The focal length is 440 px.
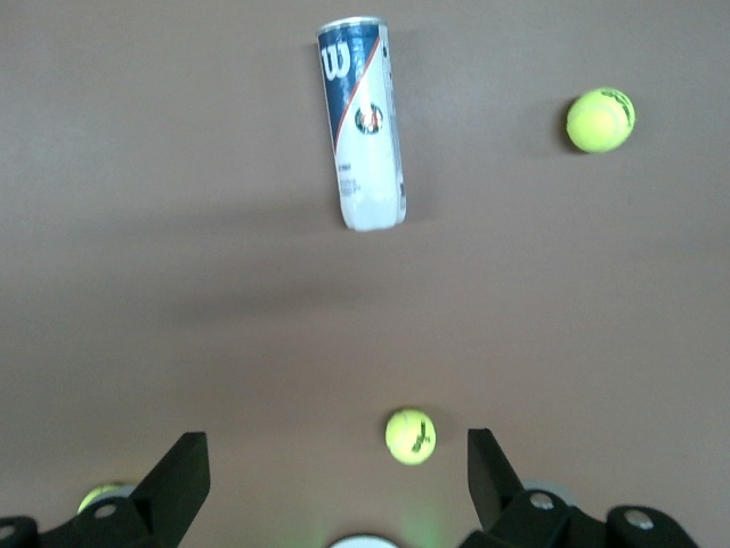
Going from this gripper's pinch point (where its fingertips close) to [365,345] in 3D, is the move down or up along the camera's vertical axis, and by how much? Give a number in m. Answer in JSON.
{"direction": "down", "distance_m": 0.035}

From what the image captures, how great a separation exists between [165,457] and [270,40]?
48.1 centimetres

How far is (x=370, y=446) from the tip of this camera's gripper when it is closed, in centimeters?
52.4

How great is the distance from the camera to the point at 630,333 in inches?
23.41

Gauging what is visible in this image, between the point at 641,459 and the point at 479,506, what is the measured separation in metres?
0.674

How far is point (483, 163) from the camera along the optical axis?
0.531 metres

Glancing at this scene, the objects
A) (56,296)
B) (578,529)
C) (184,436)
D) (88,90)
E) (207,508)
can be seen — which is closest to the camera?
(578,529)

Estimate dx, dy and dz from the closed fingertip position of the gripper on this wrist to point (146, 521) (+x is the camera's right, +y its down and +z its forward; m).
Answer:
(-0.045, 0.002, -0.054)

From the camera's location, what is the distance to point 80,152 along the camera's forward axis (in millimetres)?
528

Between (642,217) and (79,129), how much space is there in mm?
695

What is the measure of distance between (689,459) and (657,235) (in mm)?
358

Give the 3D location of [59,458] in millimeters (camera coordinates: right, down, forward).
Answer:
(-466, 276, 662)

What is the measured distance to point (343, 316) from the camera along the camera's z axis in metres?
0.590

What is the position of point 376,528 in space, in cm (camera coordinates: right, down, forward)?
(1.4, 40.1, 69.7)

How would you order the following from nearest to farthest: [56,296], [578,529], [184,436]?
1. [578,529]
2. [184,436]
3. [56,296]

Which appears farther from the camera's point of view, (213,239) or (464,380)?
(464,380)

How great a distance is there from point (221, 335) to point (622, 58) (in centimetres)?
59.5

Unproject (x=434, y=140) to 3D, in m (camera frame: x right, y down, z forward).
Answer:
(0.078, -0.160, 0.523)

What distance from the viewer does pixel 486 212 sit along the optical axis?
54.8 cm

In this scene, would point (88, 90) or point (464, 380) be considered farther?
point (464, 380)

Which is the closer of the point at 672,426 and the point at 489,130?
the point at 489,130

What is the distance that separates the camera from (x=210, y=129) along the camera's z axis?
520 millimetres

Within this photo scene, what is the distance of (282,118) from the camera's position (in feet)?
1.691

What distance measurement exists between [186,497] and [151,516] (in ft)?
0.063

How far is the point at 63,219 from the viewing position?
0.553 m

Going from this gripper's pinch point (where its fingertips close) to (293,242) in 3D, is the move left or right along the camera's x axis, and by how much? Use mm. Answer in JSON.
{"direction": "left", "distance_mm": 83}

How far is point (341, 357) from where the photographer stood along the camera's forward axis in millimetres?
608
